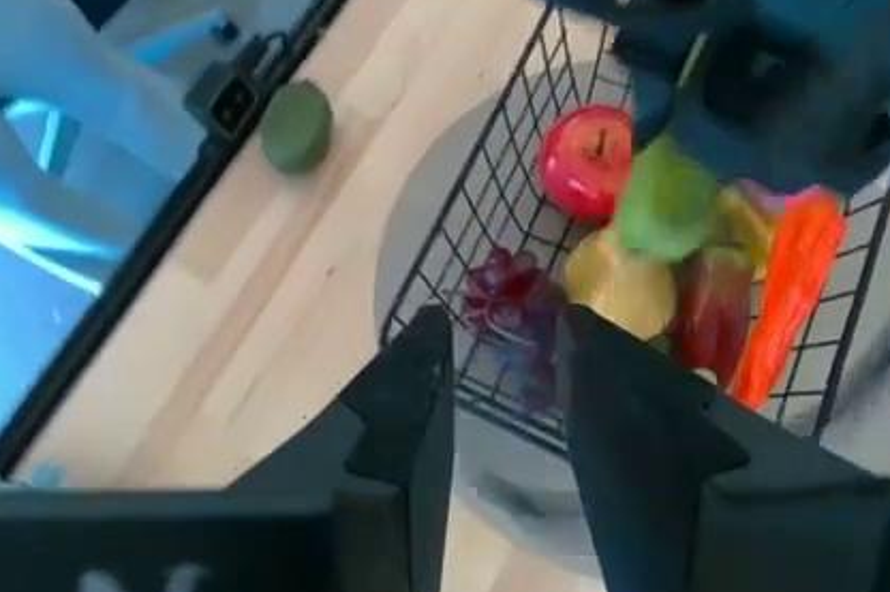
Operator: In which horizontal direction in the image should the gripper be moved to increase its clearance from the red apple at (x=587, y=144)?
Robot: left
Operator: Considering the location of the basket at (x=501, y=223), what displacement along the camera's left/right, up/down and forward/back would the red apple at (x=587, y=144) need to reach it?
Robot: left by 52 mm; down by 54 mm; forward by 65 mm
